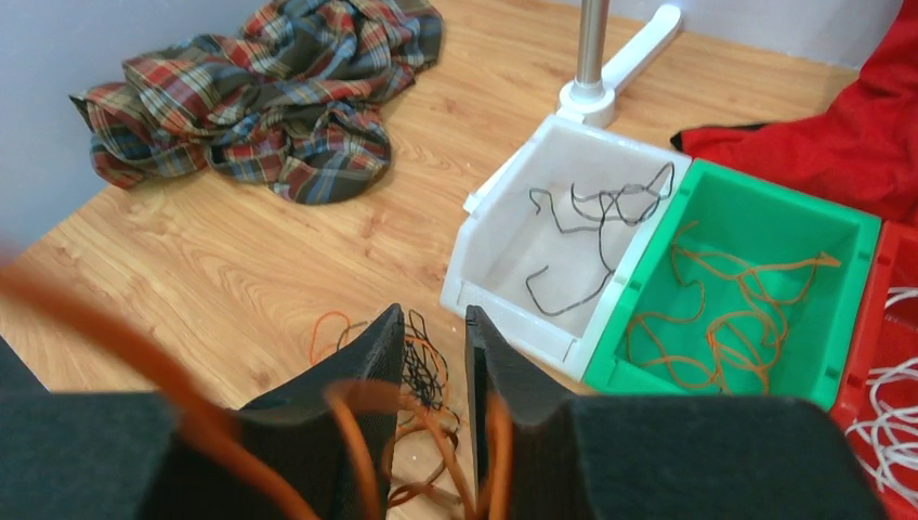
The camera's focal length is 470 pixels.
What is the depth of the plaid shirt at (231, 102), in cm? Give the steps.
Actual span ≈ 31.9 cm
Opposite edges: (73, 102), (385, 102)
Span in the image = 385 - 73 = 312 px
Distance = focal length * actual span / span in the image = 470 * 31.9 / 312 = 48.1 cm
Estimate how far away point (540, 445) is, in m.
0.04
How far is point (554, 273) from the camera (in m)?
0.40
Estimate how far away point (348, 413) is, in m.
0.07
